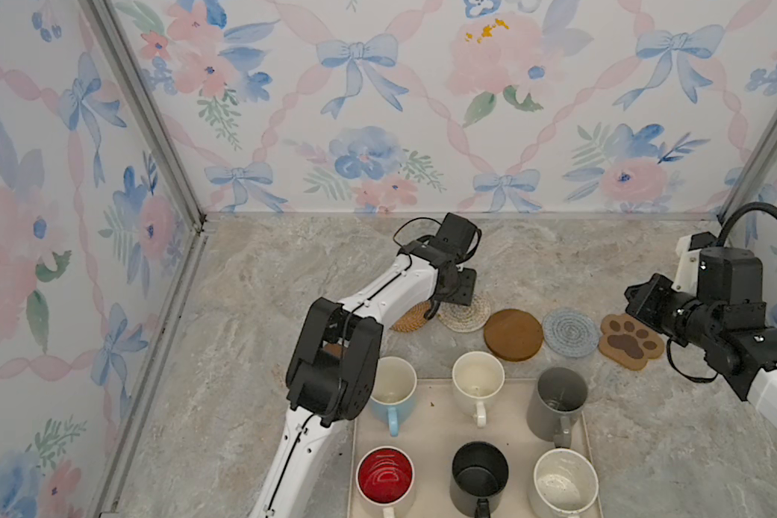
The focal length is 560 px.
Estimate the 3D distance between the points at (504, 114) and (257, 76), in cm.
46.1
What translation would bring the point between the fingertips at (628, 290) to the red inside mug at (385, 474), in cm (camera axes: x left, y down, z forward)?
36.7, 28.0, 0.9
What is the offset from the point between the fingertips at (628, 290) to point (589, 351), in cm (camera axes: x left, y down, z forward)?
0.9, 11.5, 17.7
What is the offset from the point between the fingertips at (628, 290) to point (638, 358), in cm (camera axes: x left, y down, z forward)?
-7.6, 12.7, 16.3
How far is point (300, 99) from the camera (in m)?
1.044
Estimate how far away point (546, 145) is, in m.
1.125
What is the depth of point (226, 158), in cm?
115.3
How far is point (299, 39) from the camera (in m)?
0.960
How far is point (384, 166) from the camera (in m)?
1.171
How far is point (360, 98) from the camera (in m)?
1.043
